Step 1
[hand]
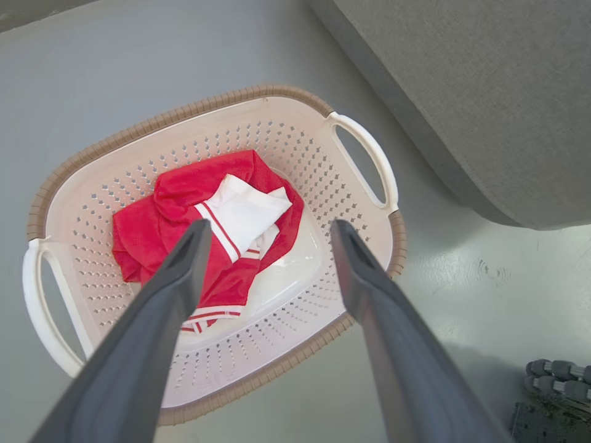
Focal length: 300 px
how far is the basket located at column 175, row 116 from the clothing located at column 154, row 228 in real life 12.2 cm
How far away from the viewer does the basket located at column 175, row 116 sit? 25.6 cm
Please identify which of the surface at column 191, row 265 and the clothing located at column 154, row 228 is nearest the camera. the surface at column 191, row 265
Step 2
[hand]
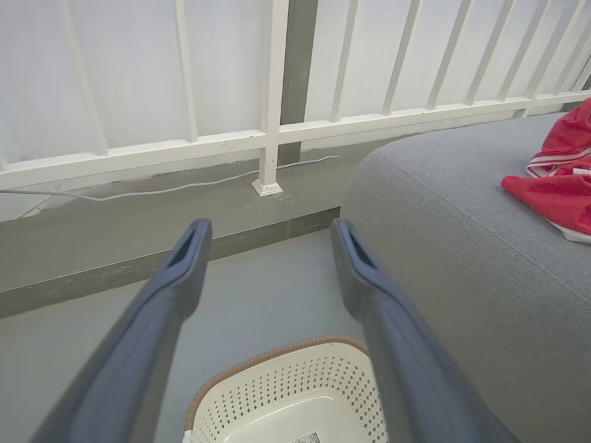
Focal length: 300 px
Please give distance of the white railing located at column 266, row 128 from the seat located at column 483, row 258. 53.6 cm
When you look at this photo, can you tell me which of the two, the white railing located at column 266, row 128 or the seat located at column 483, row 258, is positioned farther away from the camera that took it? the white railing
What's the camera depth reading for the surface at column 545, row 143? 49.0 cm
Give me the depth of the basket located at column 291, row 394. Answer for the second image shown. 52.5 cm
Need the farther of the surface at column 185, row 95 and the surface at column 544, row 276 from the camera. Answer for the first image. the surface at column 544, row 276
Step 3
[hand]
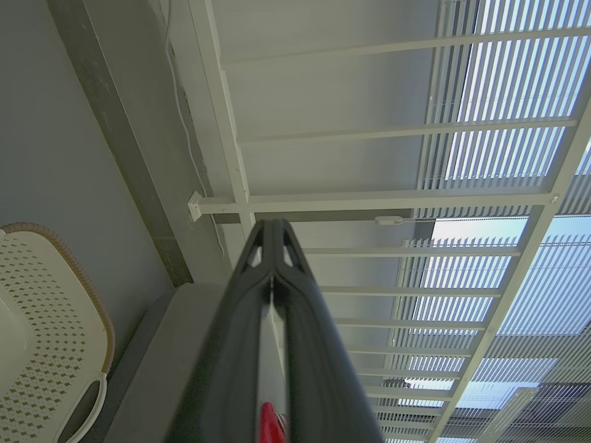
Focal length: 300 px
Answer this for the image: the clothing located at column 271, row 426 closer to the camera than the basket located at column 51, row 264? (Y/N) N
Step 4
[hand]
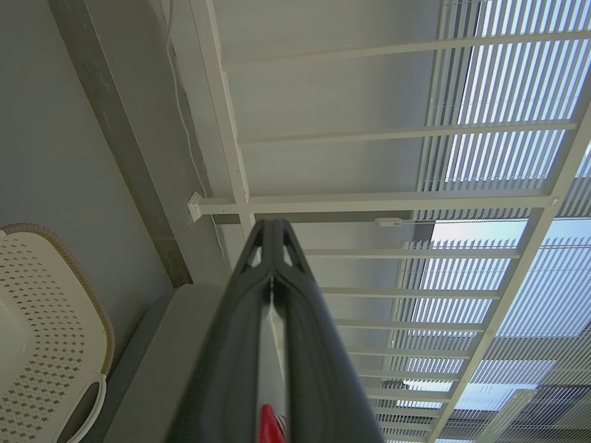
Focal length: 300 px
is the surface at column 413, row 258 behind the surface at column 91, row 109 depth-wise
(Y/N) Y
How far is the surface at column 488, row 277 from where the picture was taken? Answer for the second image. 43.5 cm
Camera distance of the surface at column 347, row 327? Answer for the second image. 66.5 cm
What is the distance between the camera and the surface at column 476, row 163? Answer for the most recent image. 94.3 cm
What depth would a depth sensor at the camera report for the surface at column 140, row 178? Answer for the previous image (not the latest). 68.5 cm
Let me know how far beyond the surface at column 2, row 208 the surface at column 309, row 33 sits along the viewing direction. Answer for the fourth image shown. 42.5 cm
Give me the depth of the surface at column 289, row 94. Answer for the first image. 29.3 cm
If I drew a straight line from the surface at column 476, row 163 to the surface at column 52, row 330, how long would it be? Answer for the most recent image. 111.7 cm
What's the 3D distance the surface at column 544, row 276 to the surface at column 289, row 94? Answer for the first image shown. 50.7 cm
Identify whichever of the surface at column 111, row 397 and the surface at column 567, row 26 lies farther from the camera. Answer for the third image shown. the surface at column 567, row 26
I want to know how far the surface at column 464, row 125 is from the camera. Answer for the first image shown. 33.7 cm
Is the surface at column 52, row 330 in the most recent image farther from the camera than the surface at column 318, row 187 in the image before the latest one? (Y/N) N
